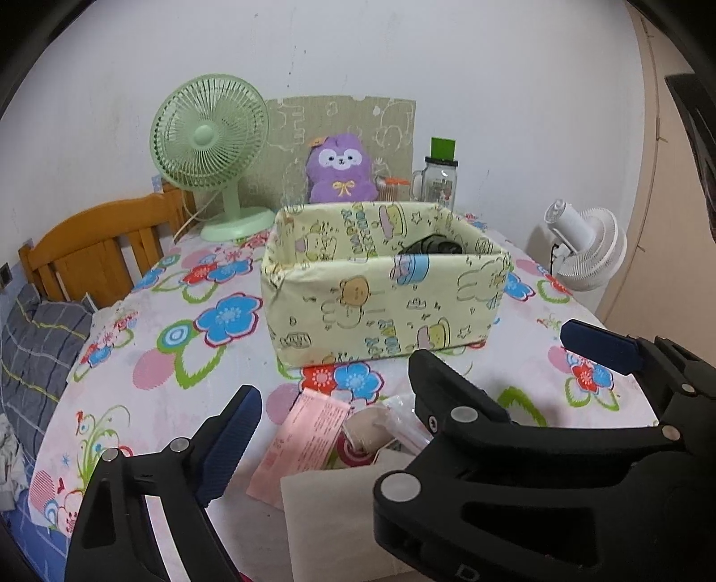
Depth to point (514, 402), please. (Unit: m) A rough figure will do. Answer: 0.20 meters
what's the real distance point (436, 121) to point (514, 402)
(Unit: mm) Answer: 653 millimeters
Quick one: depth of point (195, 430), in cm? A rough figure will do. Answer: 17 centimeters
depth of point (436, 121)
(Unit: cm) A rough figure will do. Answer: 54 centimeters
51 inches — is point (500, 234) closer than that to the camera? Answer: yes
